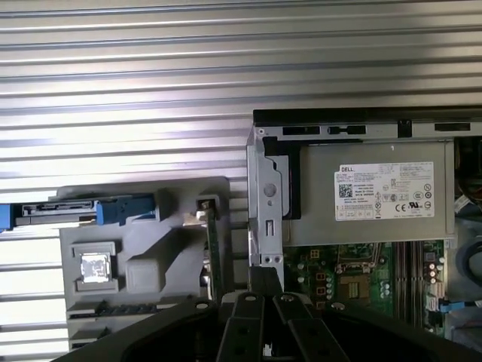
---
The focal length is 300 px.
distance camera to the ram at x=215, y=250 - 12.7 inches
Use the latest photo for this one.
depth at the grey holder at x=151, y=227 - 14.7 inches
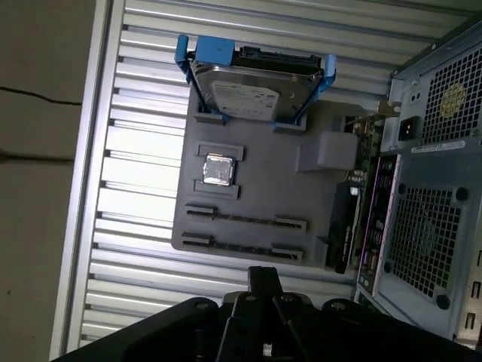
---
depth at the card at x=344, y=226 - 11.7 inches
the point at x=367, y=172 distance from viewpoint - 11.4 inches
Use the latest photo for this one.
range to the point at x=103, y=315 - 14.9 inches
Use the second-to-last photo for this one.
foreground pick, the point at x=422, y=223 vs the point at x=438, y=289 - The point at x=422, y=223
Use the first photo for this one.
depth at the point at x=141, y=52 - 14.7 inches
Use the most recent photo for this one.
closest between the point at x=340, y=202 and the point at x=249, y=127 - The point at x=340, y=202
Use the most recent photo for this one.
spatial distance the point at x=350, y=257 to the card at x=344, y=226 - 1.2 inches
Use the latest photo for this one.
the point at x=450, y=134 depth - 10.3 inches
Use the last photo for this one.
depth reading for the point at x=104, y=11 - 14.4 inches
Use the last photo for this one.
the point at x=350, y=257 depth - 11.7 inches
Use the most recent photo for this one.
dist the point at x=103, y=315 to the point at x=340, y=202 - 12.8 inches
